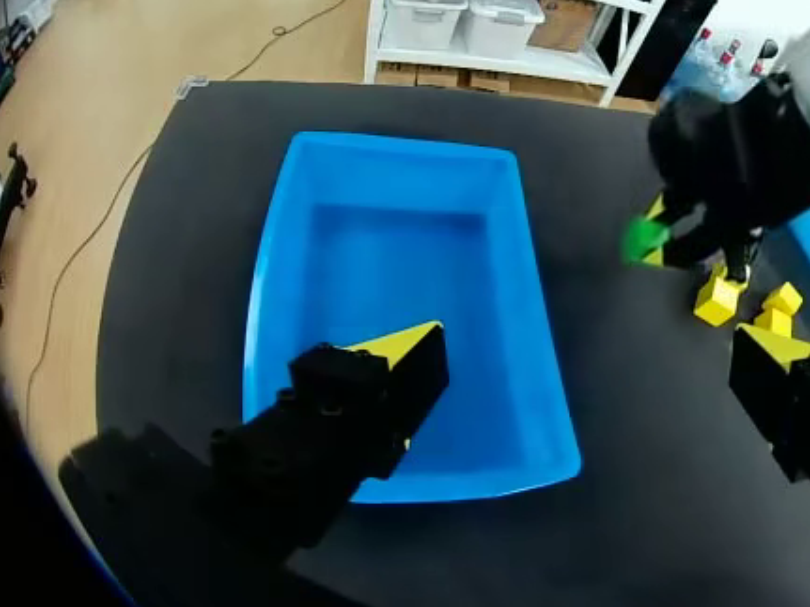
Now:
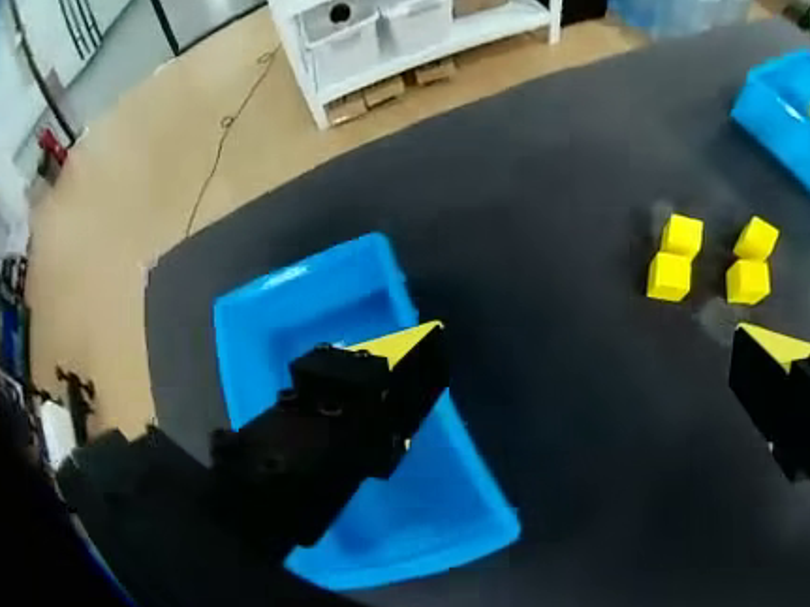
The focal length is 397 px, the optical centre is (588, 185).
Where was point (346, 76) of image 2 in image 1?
[411, 46]
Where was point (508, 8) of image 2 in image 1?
[576, 56]
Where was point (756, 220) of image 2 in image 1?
[787, 285]
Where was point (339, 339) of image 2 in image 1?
[398, 238]
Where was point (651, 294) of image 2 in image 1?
[697, 311]
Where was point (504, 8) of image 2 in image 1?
[573, 55]
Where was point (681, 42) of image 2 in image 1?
hidden
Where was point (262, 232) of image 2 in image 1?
[344, 112]
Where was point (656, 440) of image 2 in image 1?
[677, 439]
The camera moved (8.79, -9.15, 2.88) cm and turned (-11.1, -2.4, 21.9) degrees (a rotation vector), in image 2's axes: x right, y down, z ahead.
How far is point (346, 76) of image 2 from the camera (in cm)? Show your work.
Match in image 1: (411, 46)
Lens distortion: too large to triangulate
Depth: about 125.8 cm
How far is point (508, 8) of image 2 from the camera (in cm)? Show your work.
Match in image 1: (576, 56)
Lens distortion: too large to triangulate
Depth: about 162.3 cm
